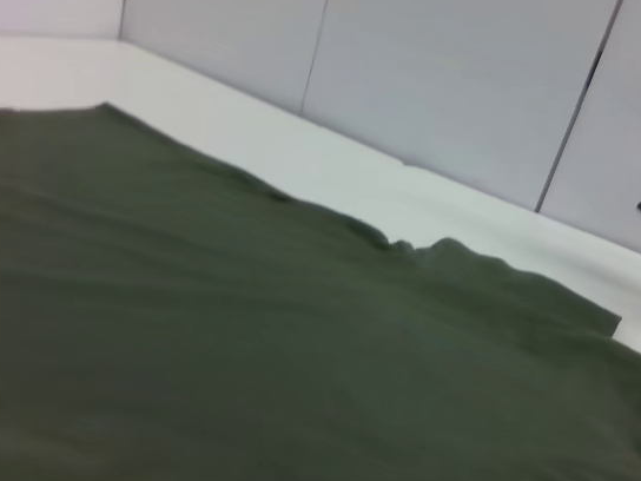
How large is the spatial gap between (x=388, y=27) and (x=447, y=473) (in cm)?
70.4

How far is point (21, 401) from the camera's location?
1.134ft

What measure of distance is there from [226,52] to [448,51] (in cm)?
35.8

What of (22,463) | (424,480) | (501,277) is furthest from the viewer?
(501,277)

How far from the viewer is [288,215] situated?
669 mm

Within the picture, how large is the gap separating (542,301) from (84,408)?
0.403 meters

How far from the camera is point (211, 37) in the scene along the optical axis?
1.107m

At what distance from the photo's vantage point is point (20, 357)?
0.377 metres

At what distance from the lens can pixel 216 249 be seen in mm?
559

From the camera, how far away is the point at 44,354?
15.16 inches

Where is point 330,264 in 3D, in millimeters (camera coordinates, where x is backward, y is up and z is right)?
(-588, -20, 8)

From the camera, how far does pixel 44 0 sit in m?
1.056

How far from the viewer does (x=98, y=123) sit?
76.8 centimetres

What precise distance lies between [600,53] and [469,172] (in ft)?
0.680

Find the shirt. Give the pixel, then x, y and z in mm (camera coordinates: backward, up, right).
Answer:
(239, 347), at (-438, -65, -49)

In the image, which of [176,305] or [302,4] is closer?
[176,305]

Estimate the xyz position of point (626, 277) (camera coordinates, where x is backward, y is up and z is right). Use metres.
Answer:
(-0.750, -0.038, 0.315)

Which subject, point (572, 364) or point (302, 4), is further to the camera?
point (302, 4)
